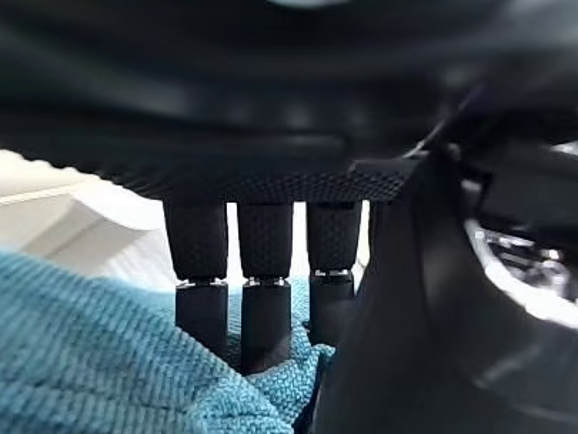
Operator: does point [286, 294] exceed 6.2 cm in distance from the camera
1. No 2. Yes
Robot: 2
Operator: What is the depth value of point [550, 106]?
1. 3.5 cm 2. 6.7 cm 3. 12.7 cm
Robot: 2
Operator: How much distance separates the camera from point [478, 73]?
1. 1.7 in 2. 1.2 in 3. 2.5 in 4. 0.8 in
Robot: 3
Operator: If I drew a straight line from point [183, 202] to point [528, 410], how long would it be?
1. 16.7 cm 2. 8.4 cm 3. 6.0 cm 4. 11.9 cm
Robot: 2
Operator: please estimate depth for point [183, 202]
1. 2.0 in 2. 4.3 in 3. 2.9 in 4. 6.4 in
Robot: 2
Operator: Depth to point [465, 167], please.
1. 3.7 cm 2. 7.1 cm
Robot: 2
